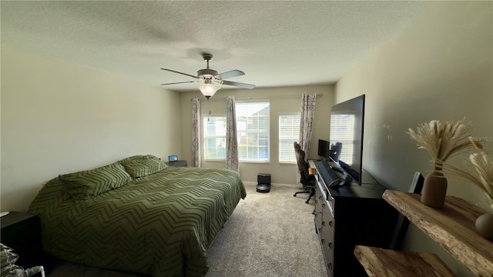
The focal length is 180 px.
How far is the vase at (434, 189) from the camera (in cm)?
80.1
